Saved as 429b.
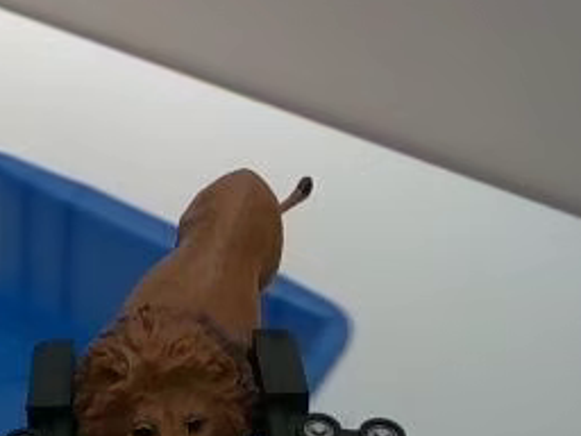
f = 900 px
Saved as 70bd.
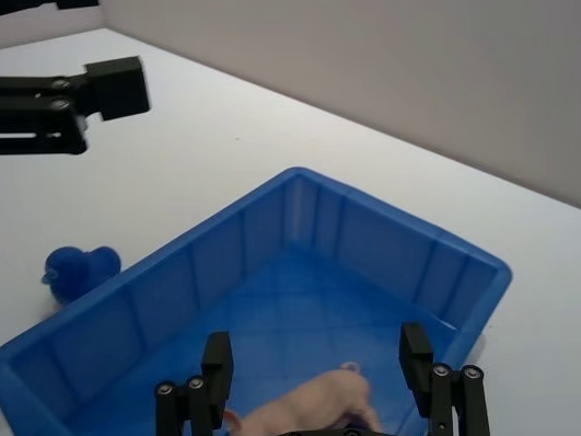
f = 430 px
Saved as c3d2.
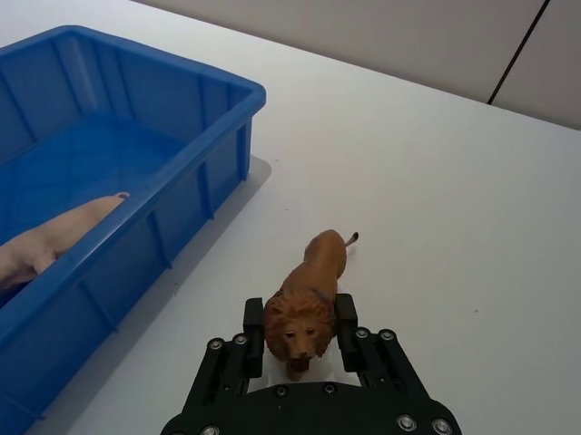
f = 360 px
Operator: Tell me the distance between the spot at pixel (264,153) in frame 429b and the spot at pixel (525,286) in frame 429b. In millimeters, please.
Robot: 162 millimetres
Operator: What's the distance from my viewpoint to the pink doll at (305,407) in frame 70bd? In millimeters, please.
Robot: 230 millimetres
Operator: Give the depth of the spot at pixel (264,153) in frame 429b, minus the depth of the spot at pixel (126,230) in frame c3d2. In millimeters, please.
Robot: 381 millimetres
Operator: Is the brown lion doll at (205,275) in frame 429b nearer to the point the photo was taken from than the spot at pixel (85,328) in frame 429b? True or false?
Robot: true
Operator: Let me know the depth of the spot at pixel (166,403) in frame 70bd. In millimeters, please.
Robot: 141 millimetres
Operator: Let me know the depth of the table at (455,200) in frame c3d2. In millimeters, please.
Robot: 295 millimetres
